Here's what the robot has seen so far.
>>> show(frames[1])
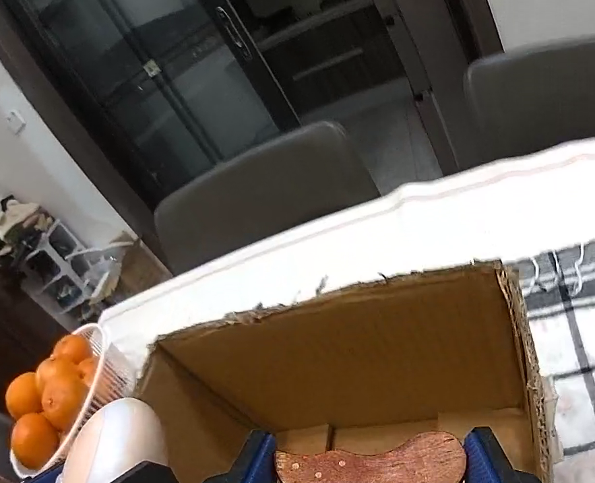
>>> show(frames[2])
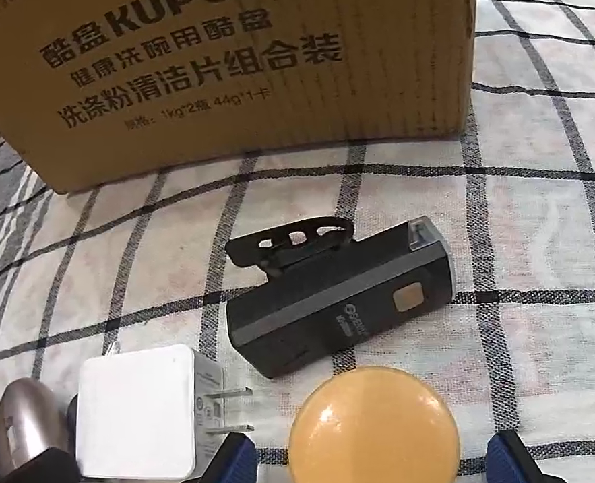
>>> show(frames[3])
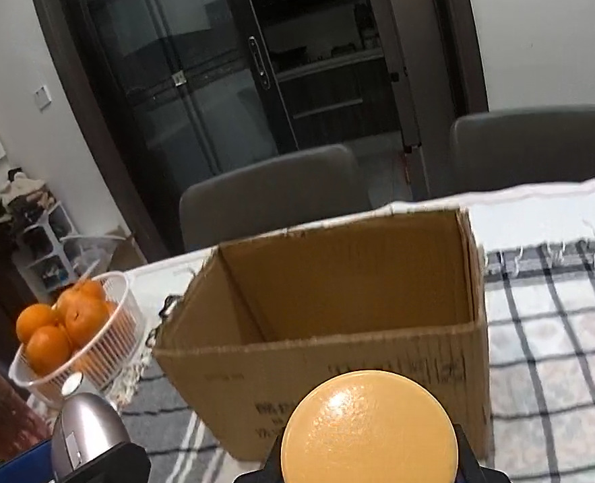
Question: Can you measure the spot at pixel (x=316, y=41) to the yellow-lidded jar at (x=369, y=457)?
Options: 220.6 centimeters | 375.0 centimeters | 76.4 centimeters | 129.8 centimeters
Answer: 375.0 centimeters

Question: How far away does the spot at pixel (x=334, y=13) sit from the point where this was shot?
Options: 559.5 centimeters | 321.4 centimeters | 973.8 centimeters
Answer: 321.4 centimeters

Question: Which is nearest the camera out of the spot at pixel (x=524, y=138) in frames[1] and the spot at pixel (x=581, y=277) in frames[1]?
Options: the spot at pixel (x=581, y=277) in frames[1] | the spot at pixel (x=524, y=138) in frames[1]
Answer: the spot at pixel (x=581, y=277) in frames[1]

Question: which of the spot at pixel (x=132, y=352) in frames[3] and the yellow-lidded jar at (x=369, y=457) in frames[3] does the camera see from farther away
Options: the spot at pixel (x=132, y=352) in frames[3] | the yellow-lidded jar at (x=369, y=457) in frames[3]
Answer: the spot at pixel (x=132, y=352) in frames[3]

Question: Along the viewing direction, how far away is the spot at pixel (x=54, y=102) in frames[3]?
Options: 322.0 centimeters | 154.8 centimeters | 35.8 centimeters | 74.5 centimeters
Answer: 154.8 centimeters

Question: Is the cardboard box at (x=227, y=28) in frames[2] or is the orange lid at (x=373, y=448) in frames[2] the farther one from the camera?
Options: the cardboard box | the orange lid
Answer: the cardboard box

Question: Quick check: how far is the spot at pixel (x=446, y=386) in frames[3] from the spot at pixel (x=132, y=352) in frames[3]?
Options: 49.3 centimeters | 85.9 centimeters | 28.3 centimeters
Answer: 49.3 centimeters

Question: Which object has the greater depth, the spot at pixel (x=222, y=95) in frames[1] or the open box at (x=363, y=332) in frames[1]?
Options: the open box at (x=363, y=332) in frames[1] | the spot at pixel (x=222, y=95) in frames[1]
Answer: the spot at pixel (x=222, y=95) in frames[1]

